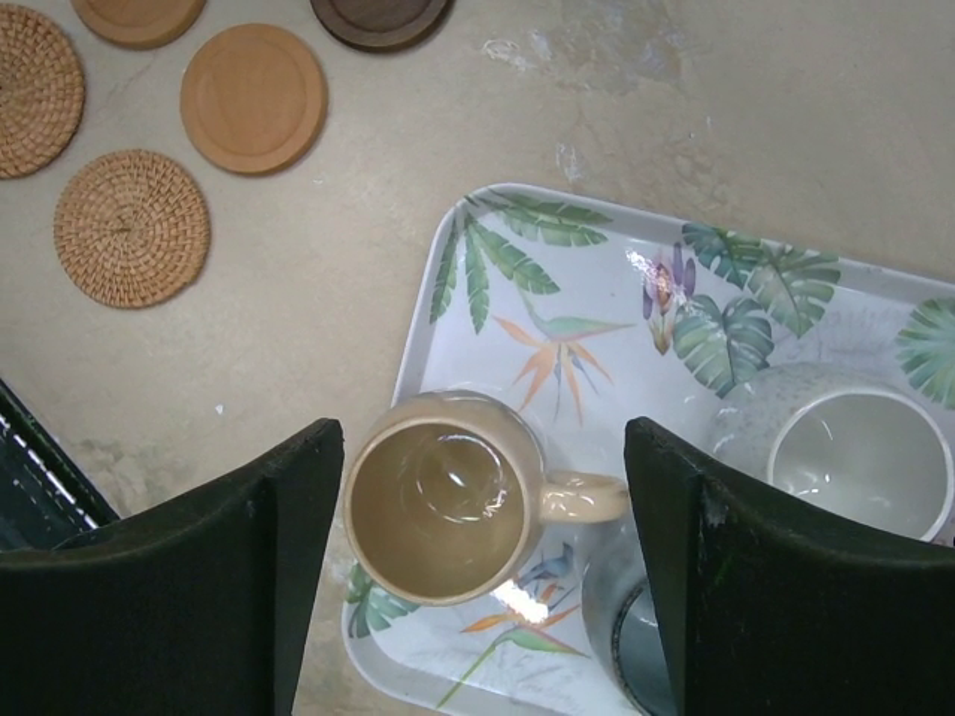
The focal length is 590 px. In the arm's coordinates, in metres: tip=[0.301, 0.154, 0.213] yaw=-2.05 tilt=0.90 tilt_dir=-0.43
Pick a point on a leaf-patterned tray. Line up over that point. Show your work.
Leaf-patterned tray: at (448, 261)
Where the gripper would land: (509, 392)
Gap right in the picture ≈ -0.035 m
Gap up in the picture ≈ 0.076 m
Picture right, in the arm's axes = (cos(yaw), sin(yaw)) = (cos(-2.05), sin(-2.05)) = (-0.461, -0.887)
Picture up, in the arm's axes = (-sin(yaw), cos(yaw)) = (0.887, -0.461)
Move = gap right × picture right + gap up × picture up = -0.035 × (-0.461, -0.887) + 0.076 × (0.887, -0.461) = (0.084, -0.004) m
Target = tip + move = (0.301, 0.154) + (0.084, -0.004) = (0.385, 0.150) m
Distance to move = √(0.084² + (-0.004)²) = 0.084 m
Lined up to begin with (within 0.02 m)? 0.084 ≥ 0.02, so no
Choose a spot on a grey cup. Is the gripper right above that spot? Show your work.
Grey cup: at (858, 455)
Where the gripper would land: (509, 392)
Gap right in the picture ≈ 0.189 m
Gap up in the picture ≈ -0.034 m
Picture right, in the arm's axes = (cos(yaw), sin(yaw)) = (cos(-2.05), sin(-2.05)) = (-0.461, -0.887)
Picture up, in the arm's axes = (-sin(yaw), cos(yaw)) = (0.887, -0.461)
Move = gap right × picture right + gap up × picture up = 0.189 × (-0.461, -0.887) + (-0.034) × (0.887, -0.461) = (-0.117, -0.152) m
Target = tip + move = (0.301, 0.154) + (-0.117, -0.152) = (0.184, 0.002) m
Distance to move = √((-0.117)² + (-0.152)²) = 0.192 m
Lined up (within 0.02 m)? 0.192 ≥ 0.02, so no
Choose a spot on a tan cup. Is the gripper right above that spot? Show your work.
Tan cup: at (440, 500)
Where the gripper would land: (509, 392)
Gap right in the picture ≈ -0.039 m
Gap up in the picture ≈ -0.061 m
Picture right, in the arm's axes = (cos(yaw), sin(yaw)) = (cos(-2.05), sin(-2.05)) = (-0.461, -0.887)
Picture up, in the arm's axes = (-sin(yaw), cos(yaw)) = (0.887, -0.461)
Move = gap right × picture right + gap up × picture up = -0.039 × (-0.461, -0.887) + (-0.061) × (0.887, -0.461) = (-0.036, 0.063) m
Target = tip + move = (0.301, 0.154) + (-0.036, 0.063) = (0.265, 0.217) m
Distance to move = √((-0.036)² + 0.063²) = 0.073 m
Lined up (within 0.02 m)? 0.073 ≥ 0.02, so no
